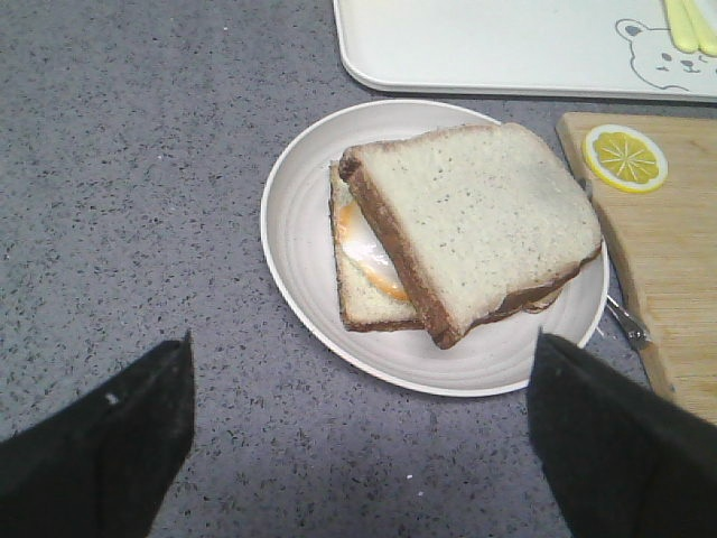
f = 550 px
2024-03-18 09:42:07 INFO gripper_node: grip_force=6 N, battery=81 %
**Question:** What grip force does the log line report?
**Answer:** The log line reports a grip force of 6 N.

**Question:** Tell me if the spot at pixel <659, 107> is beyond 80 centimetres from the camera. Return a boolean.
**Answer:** False

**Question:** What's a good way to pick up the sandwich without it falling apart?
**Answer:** Hold both slices of bread together gently from opposite sides so the filling doesn't slip out.

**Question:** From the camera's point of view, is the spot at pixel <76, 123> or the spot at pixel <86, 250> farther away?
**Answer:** The spot at pixel <76, 123>

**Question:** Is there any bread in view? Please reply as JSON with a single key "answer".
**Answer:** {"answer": "yes"}

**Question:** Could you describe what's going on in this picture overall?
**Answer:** A sandwich with an egg-like filling sits on a round, pale plate on a dark speckled surface. Behind it is a white tray with a bear drawing, and to the right is a wooden board with a lemon slice design. Dark, blurry gripper tips show at the bottom corners.

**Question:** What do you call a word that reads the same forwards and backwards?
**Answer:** A word that reads the same in both directions is called a palindrome.

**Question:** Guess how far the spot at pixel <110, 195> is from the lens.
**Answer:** 31.9 centimetres

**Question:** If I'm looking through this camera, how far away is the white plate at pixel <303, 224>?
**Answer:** 32.3 centimetres

